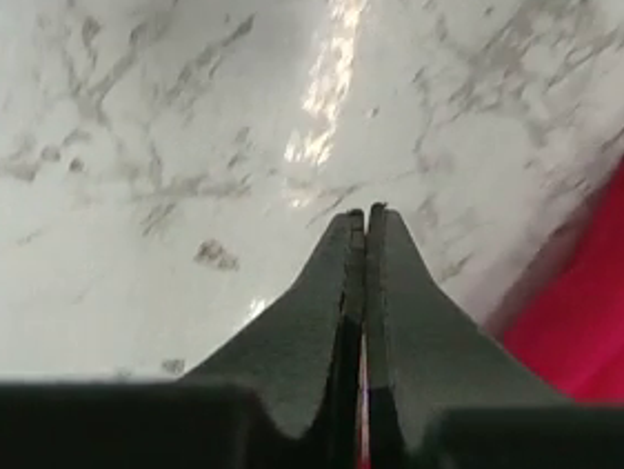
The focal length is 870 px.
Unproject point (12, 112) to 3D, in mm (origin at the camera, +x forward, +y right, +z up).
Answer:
(168, -57, 24)

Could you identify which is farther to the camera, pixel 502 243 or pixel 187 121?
pixel 502 243

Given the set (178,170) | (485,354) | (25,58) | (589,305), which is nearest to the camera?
(485,354)

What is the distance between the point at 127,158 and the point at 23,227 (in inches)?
1.05

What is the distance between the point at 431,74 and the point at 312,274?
8.2 cm

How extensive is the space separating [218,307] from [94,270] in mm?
30

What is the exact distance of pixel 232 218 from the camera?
193 mm

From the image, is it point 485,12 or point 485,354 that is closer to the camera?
point 485,354

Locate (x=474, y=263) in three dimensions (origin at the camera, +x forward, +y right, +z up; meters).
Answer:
(0.215, 0.040, -0.007)

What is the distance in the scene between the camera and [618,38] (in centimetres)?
18.3

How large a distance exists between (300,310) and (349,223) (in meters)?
0.038

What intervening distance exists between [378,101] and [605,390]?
0.106 m

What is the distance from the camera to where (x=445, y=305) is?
0.100 meters

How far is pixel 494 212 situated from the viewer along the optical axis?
0.206 m

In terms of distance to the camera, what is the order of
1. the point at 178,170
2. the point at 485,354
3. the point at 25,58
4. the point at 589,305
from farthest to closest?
the point at 589,305, the point at 178,170, the point at 25,58, the point at 485,354

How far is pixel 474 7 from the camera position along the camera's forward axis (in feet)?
0.564

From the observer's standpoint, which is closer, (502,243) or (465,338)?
(465,338)

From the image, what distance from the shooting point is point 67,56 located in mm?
163

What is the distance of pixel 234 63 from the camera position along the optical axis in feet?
0.559

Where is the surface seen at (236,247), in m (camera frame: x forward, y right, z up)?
(0.198, -0.017, -0.003)

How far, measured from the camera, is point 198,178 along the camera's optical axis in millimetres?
185

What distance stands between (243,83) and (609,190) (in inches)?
3.70

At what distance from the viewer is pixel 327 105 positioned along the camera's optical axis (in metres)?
0.180
